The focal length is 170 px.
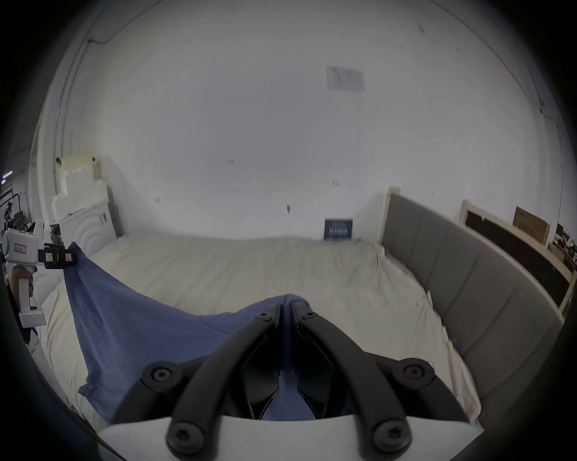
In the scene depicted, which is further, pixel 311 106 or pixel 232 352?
pixel 311 106

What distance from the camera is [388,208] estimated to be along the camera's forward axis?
2.747 ft

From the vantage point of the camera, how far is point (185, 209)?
1022 mm

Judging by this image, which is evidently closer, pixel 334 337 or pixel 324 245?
pixel 334 337

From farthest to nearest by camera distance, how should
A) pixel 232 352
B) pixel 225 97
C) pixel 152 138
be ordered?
pixel 152 138 → pixel 225 97 → pixel 232 352

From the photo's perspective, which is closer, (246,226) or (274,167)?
(274,167)

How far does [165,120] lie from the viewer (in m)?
0.785

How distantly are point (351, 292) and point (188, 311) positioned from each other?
569 millimetres

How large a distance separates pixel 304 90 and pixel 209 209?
3.000 feet

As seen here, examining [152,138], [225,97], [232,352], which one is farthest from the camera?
[152,138]

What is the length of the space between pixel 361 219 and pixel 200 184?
1019mm

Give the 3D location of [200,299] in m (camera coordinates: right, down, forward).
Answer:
(-0.317, 0.244, 0.528)

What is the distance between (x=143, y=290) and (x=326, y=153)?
111.2 cm

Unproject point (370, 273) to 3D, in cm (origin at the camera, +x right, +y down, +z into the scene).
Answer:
(34.0, 17.5, 64.1)

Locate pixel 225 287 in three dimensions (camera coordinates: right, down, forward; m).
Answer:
(-0.242, 0.215, 0.601)

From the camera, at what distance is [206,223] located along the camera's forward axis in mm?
1049

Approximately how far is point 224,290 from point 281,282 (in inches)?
8.69

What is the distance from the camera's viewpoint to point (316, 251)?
0.856 m

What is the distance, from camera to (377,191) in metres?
0.916

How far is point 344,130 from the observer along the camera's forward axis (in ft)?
2.633

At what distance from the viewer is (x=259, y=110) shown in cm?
78.0

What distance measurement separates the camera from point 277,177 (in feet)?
3.041

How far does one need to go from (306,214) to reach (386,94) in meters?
0.909
